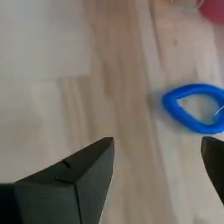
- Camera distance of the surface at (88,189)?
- Its depth is about 0.073 m.
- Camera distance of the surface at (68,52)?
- Its depth is about 0.142 m.
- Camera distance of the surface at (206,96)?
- Its depth is about 0.162 m.
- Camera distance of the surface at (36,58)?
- Its depth is about 0.139 m.
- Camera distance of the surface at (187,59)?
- Its depth is about 0.157 m.
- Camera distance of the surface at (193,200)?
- Its depth is about 0.165 m.
